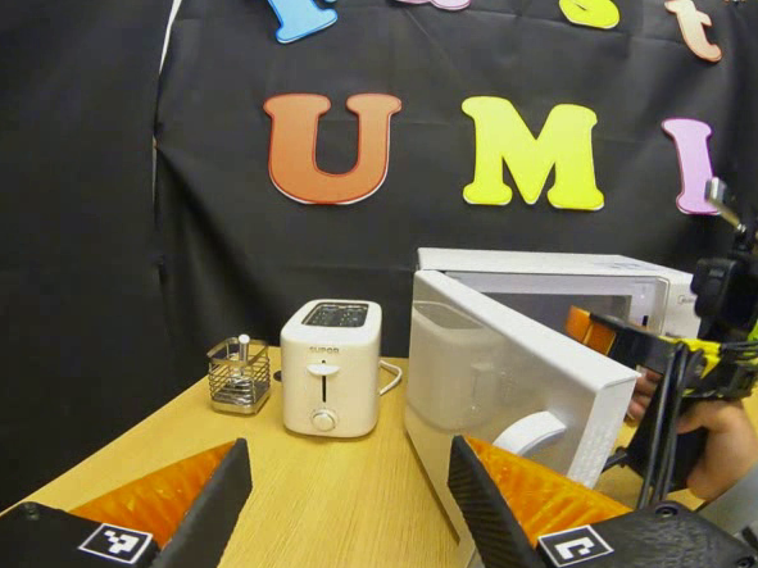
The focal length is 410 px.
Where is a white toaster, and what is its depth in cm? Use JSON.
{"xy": [331, 332], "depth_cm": 48.7}
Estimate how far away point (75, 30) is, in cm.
59.8
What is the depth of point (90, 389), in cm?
76.3
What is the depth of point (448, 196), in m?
0.89
